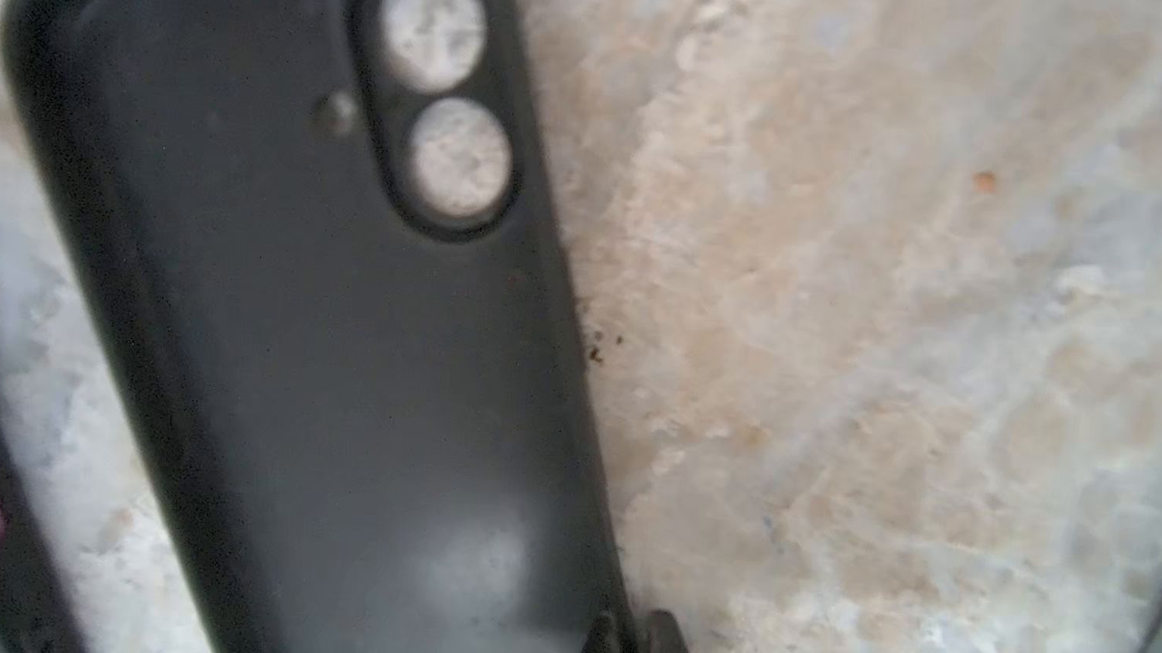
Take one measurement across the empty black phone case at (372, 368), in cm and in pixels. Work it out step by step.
True size ≈ 8.1 cm
Edges: (136, 436), (574, 311)
Size in the image = sqrt((574 - 136)^2 + (436 - 311)^2) = 455 px
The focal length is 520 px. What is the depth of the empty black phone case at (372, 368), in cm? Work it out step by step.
Distance = focal length * true size / size in the image = 520 * 8.1 / 455 = 9.3 cm
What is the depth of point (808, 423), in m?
0.087
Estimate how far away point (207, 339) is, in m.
0.091
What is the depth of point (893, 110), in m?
0.077
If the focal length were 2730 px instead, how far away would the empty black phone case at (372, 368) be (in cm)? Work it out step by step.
Distance = focal length * true size / size in the image = 2730 * 8.1 / 455 = 48.6 cm
